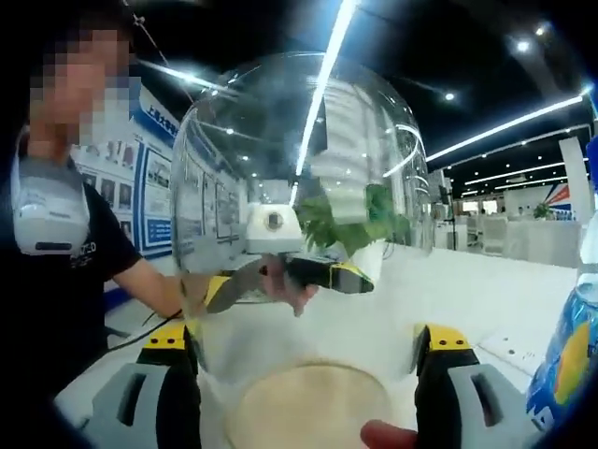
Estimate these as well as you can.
the spot at (166, 175) vs the spot at (438, 127) closest	spot at (166, 175)
depth reading for the spot at (447, 214) (feet)	10
less depth (the spot at (435, 107) vs the spot at (427, 137))	spot at (435, 107)
the spot at (439, 233) depth (from camera) (feet)	10
the spot at (158, 125) distance from lens (feet)	5
est. distance the spot at (166, 175) to the spot at (447, 214) (feet)	15
the spot at (158, 125) distance from the spot at (435, 107) (feet)	13
